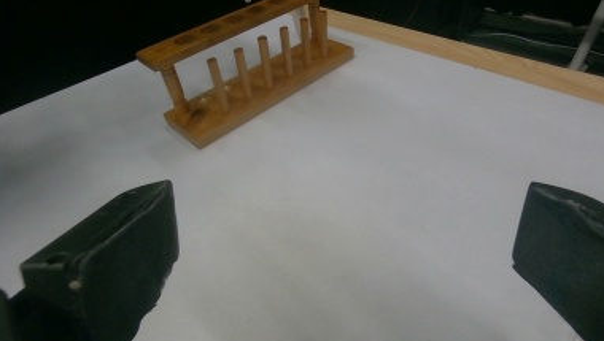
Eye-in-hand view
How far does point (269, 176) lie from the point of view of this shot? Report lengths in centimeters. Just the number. 31.1
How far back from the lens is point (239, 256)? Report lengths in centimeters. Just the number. 25.4
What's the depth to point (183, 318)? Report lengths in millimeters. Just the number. 223
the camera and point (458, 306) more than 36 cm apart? no
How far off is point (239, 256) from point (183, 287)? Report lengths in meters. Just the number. 0.043
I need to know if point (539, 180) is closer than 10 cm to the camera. no
